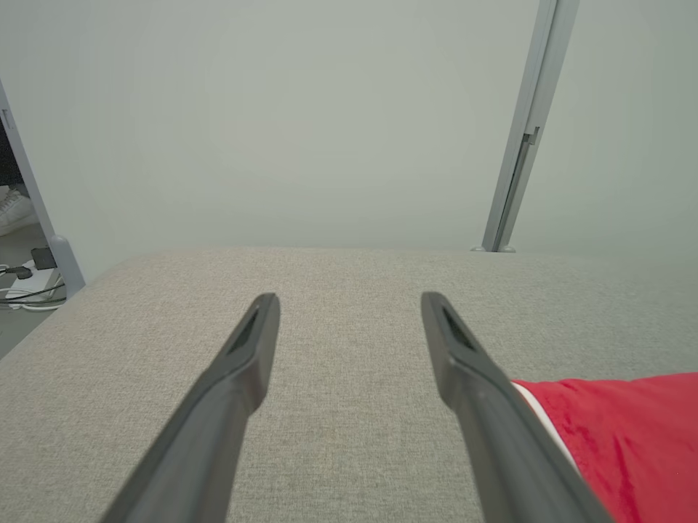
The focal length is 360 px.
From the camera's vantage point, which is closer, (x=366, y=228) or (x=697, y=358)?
(x=697, y=358)

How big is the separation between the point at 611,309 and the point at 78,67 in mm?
922

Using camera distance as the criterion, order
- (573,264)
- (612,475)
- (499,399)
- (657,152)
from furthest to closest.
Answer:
(657,152)
(573,264)
(612,475)
(499,399)

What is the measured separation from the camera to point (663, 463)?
0.190m

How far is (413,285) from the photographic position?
0.406 metres

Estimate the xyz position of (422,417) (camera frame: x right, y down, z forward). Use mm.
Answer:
(53, 112, 248)

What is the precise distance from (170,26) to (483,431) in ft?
2.584

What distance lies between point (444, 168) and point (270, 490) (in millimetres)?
675

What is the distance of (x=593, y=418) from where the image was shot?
0.211 metres

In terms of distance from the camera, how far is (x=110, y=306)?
1.247ft

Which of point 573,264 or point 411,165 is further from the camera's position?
point 411,165

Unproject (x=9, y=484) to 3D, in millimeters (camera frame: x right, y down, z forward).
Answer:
(-213, 140, 209)

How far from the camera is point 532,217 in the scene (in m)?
0.795

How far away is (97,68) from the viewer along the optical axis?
2.140 ft

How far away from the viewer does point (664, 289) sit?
1.372ft

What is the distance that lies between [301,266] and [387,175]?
37.6 cm

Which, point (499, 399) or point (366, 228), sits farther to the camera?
point (366, 228)

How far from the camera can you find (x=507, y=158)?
2.392 ft

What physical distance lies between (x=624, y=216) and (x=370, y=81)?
2.121 feet

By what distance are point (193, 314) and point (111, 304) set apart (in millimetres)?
105

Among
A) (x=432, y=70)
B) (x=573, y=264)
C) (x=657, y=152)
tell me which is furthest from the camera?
(x=657, y=152)

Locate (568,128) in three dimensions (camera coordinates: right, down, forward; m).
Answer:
(0.445, -0.269, 0.702)

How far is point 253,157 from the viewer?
2.402 ft
